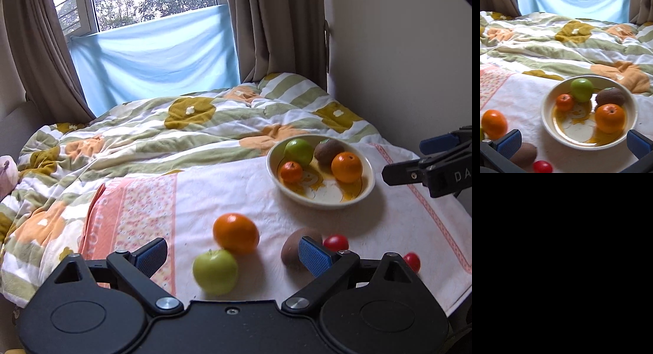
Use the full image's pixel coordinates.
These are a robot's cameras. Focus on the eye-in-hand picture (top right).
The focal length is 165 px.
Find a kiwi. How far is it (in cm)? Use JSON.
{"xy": [610, 96], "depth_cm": 33.5}
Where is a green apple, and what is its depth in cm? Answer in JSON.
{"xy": [582, 90], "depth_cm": 35.3}
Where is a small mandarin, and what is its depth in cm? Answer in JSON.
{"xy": [565, 102], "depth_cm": 34.4}
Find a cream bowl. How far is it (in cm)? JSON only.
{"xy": [633, 109], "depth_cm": 32.8}
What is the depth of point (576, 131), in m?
0.32
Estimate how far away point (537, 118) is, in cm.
35.6
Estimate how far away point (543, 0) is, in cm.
149.0
